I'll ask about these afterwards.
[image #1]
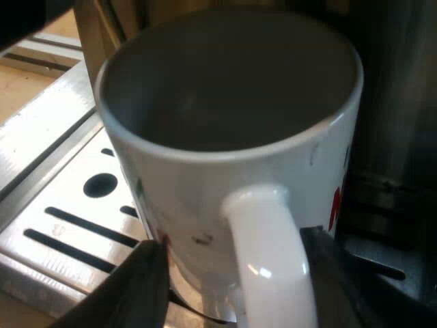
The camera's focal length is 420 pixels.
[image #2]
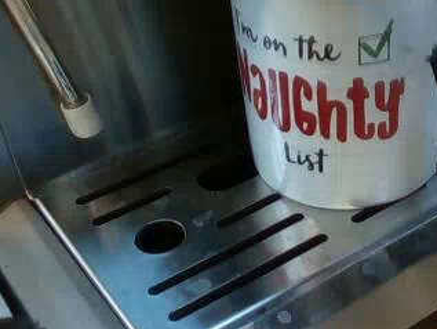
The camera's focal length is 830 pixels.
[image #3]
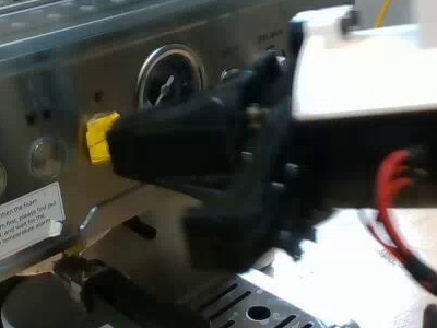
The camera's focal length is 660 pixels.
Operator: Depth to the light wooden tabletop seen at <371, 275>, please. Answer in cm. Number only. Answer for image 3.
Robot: 66.6
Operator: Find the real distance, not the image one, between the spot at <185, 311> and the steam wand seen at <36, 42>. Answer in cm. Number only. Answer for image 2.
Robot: 11.4
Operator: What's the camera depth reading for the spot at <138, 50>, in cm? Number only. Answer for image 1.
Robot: 14.9
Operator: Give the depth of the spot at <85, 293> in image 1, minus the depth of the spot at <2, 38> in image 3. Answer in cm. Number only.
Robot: -6.9
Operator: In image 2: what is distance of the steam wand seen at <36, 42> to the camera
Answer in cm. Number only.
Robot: 32.1
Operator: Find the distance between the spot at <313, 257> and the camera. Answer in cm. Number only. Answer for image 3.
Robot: 69.9
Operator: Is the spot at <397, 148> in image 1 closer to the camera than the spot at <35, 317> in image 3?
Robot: yes
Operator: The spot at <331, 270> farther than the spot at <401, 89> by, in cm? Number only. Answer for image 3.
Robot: 45.5
